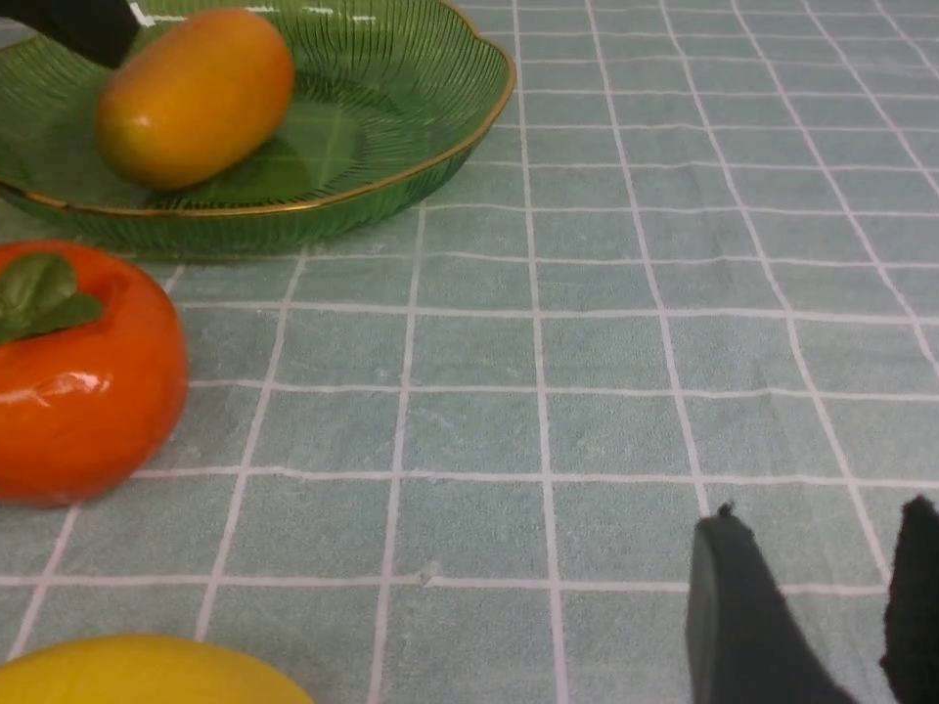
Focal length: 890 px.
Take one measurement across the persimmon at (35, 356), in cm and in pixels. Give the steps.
True span ≈ 8.1 cm
Edges: (22, 501), (47, 240)
Apparent span = sqrt((47 - 22)^2 + (501 - 240)^2) = 262 px
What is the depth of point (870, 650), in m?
0.240
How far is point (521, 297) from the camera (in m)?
0.353
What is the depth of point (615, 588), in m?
0.254
